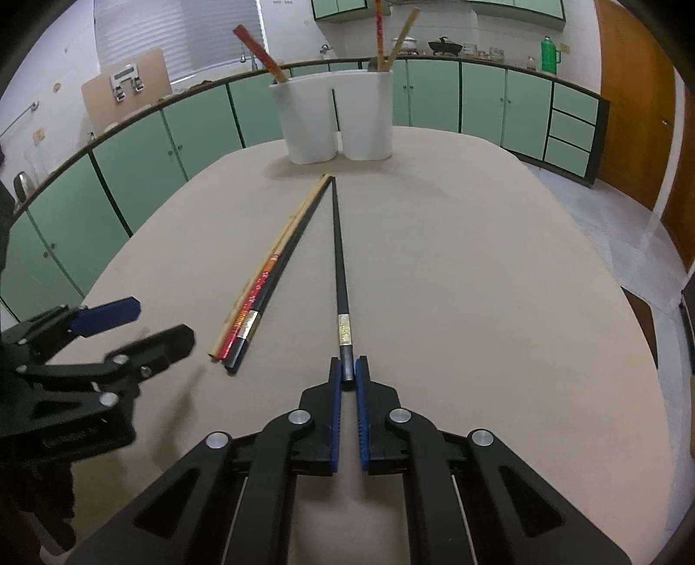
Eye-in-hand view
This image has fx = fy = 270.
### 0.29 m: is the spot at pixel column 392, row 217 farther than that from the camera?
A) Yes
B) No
B

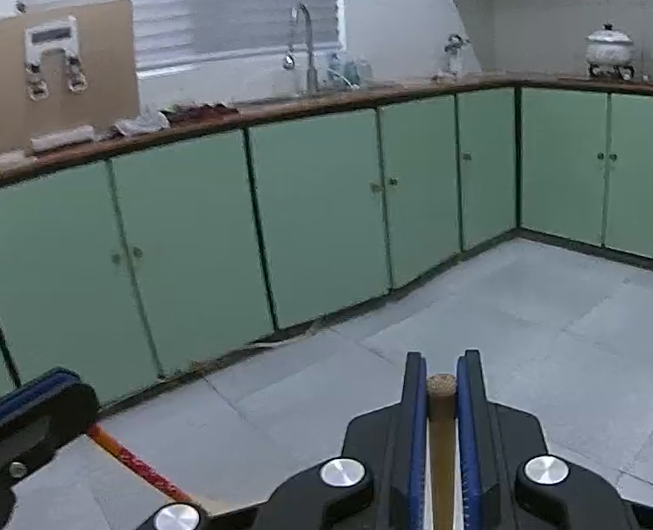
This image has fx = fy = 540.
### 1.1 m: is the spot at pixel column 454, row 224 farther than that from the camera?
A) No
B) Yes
B

